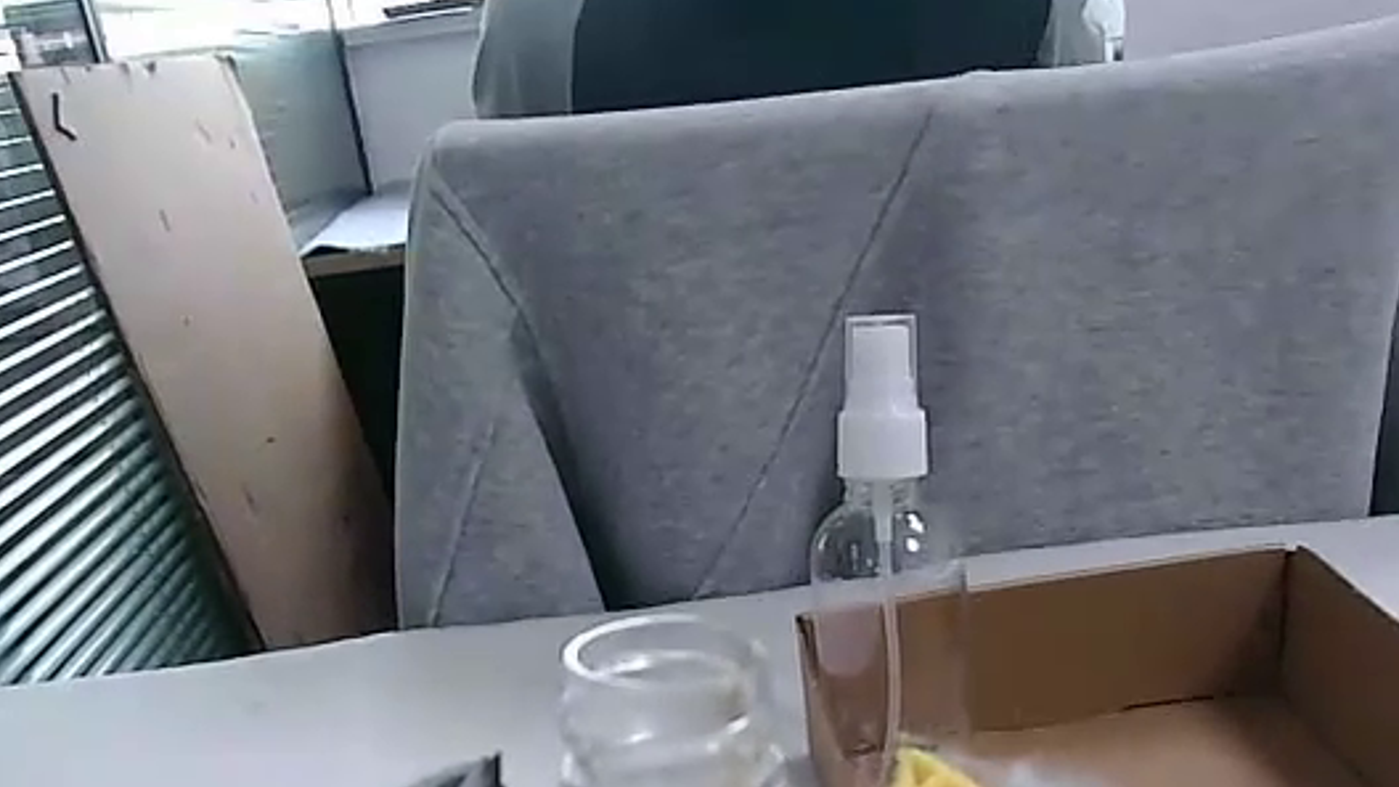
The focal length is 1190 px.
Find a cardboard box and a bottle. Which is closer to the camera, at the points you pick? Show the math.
Cardboard box: at (1275, 727), depth ≈ 36.8 cm
Bottle: at (880, 547), depth ≈ 30.9 cm
Compare the depths: 30.9 < 36.8
Answer: bottle
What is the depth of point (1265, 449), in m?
0.46
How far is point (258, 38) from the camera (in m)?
1.57
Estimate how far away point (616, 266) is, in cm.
43.9
